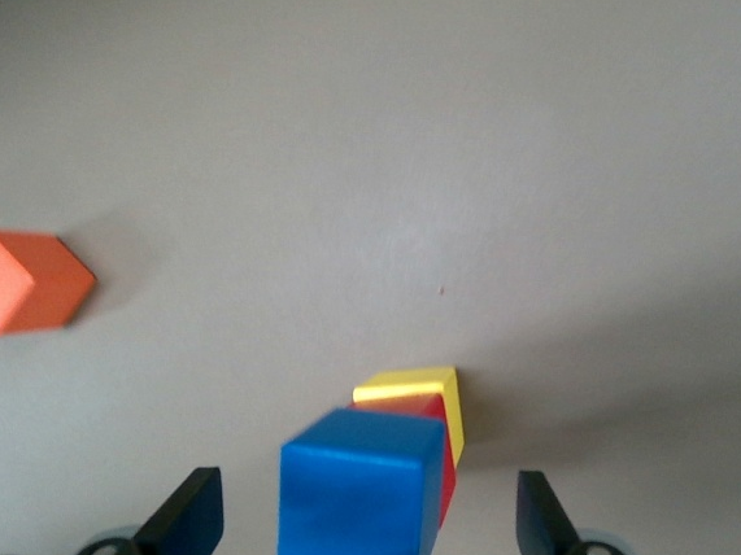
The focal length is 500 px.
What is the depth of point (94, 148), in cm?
35.1
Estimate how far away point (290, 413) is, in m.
0.326
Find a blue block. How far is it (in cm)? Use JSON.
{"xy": [360, 520], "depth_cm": 15.6}
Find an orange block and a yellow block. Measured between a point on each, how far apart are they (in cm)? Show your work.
Orange block: pixel (35, 282), depth ≈ 30.5 cm
Yellow block: pixel (415, 379), depth ≈ 27.2 cm
Difference in the image plane ≈ 23.9 cm
Depth difference = 30.5 - 27.2 = 3.3 cm
Distance = sqrt(difference in the image plane^2 + depth difference^2) = sqrt(23.9^2 + 3.3^2) = 24.1 cm
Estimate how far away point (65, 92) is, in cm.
35.5
